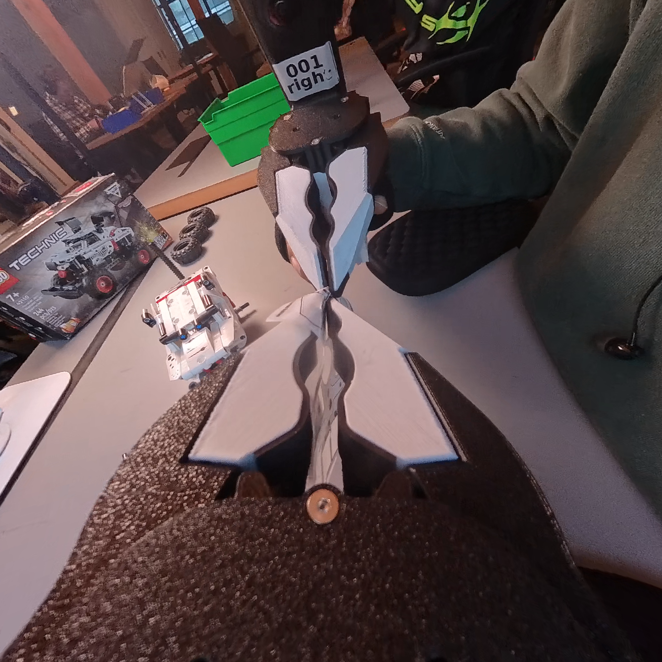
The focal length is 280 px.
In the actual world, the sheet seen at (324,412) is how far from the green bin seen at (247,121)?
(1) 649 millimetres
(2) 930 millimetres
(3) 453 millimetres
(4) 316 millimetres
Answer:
1
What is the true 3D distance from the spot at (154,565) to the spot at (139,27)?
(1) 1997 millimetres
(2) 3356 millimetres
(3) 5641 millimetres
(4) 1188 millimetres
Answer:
3
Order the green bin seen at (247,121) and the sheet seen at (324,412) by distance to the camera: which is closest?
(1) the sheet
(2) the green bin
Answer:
1
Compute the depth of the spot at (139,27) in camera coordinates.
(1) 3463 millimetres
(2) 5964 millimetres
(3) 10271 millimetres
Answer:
1
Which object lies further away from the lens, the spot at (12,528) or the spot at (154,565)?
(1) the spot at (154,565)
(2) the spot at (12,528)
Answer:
2
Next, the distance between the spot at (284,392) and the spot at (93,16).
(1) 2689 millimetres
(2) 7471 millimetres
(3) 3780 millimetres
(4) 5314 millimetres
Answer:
4
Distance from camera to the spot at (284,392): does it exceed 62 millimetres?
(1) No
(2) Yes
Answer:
2
